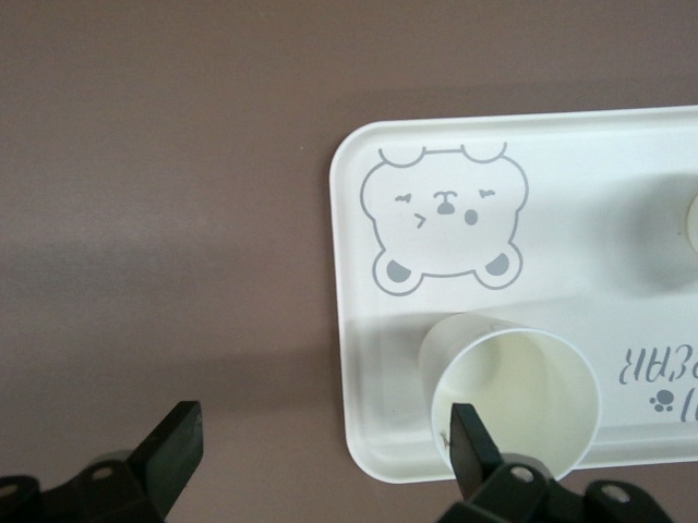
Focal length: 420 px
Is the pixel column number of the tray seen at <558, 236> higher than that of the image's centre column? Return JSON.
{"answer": "yes"}
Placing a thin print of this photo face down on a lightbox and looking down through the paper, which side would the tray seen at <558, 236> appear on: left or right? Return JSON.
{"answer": "left"}
